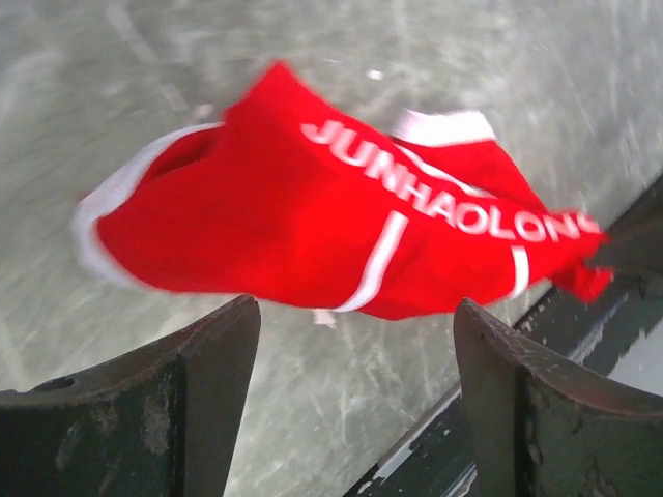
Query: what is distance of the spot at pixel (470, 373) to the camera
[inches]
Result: 4.7 in.
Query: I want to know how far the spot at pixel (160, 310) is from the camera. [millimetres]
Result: 254 mm.
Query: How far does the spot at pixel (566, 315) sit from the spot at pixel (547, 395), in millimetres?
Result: 357 mm.
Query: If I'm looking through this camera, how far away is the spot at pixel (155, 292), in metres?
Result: 0.252 m.
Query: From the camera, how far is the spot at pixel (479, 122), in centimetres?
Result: 30.5 cm.
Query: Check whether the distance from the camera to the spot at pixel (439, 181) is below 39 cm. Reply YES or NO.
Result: YES.
